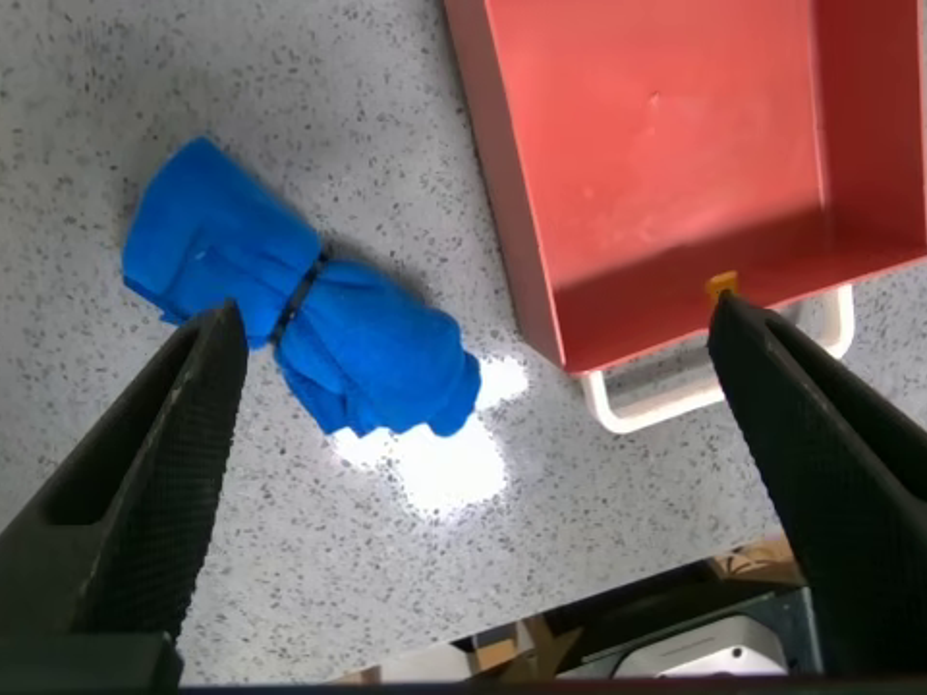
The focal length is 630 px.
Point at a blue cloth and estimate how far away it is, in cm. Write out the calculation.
Pixel: (306, 319)
Endpoints: (141, 196), (460, 430)
Apparent size = sqrt((460 - 141)**2 + (430 - 196)**2) = 396 px
True size ~ 16.8 cm
Distance from the camera = focal length * true size / apparent size = 630 * 16.8 / 396 = 26.7 cm
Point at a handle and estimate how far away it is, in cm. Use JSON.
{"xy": [676, 398], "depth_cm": 32.3}
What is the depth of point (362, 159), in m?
0.301
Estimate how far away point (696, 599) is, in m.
0.479
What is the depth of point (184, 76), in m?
0.281
